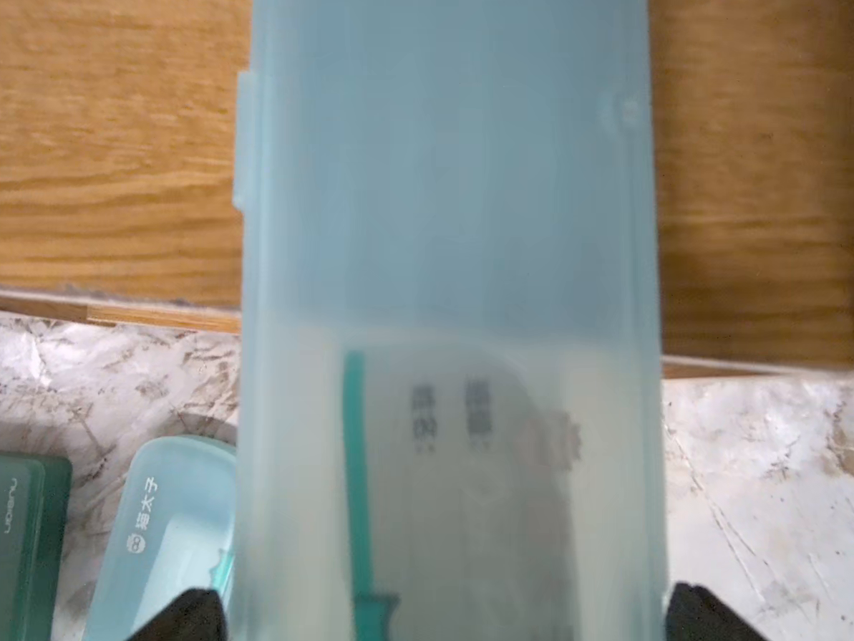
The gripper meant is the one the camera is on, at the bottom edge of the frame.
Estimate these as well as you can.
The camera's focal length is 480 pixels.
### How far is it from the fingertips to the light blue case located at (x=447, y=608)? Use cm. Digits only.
1.8

